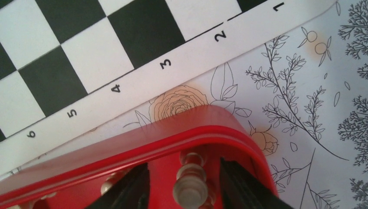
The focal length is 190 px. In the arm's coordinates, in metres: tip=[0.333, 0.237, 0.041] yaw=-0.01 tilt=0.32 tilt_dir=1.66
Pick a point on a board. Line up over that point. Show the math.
Board: pixel (87, 52)
Spot straight below the gripper: (188, 172)
Gap right in the picture: about -0.068 m
Gap up in the picture: about 0.066 m
Picture right, in the arm's axes = (cos(yaw), sin(yaw)) = (cos(-0.01), sin(-0.01)) = (1.000, -0.010)
Picture up, in the arm's axes = (-sin(yaw), cos(yaw)) = (0.010, 1.000)
Move = gap right * picture right + gap up * picture up = -0.068 * (1.000, -0.010) + 0.066 * (0.010, 1.000) = (-0.067, 0.067) m
Goal = tip + move = (0.333, 0.237) + (-0.067, 0.067) = (0.266, 0.304) m
Distance to move = sqrt((-0.067)^2 + 0.067^2) = 0.095 m
Lined up before moving (within 0.02 m)? 0.095 >= 0.02, so no
